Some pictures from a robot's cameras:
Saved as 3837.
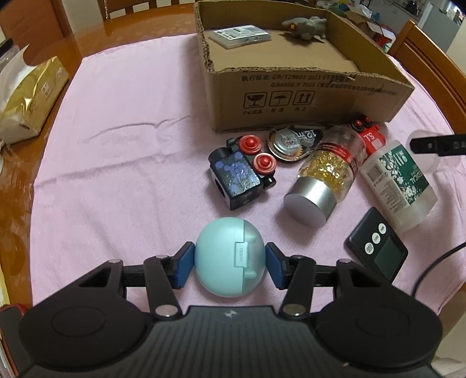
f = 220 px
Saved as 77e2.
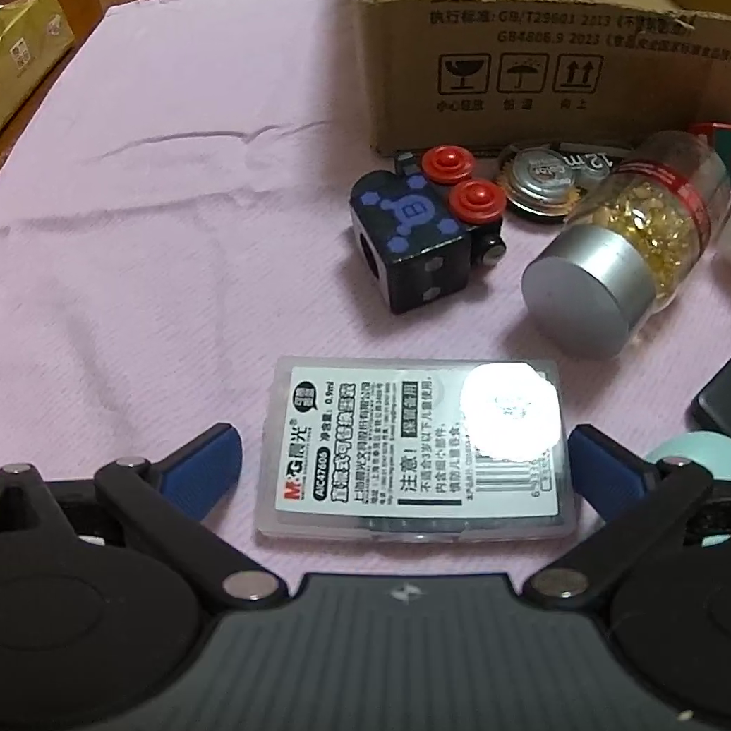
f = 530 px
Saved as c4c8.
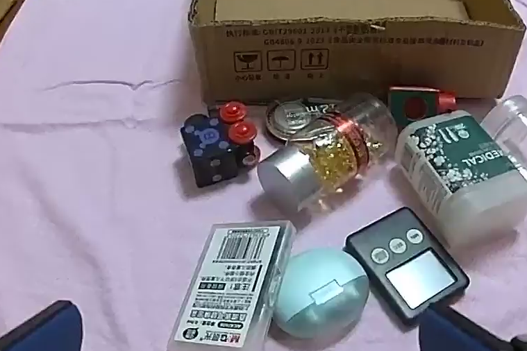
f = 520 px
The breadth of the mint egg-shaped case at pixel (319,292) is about 4.9 centimetres.
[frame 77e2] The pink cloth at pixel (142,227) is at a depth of 20.1 centimetres.
